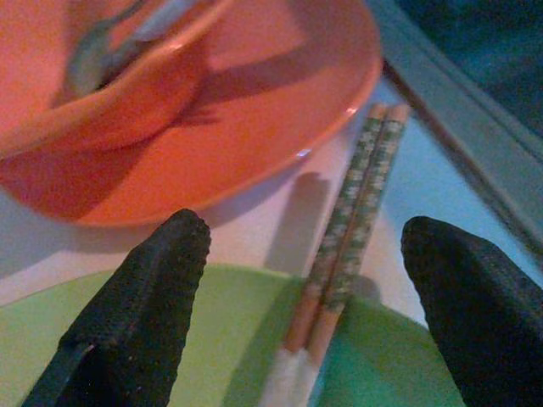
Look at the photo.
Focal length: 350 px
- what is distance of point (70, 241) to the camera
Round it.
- about 16 cm
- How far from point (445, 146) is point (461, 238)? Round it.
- about 8 cm
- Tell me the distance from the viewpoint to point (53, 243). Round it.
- about 16 cm
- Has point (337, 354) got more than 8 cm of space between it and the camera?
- yes
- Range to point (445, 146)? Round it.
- about 14 cm
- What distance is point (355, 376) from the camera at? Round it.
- about 10 cm
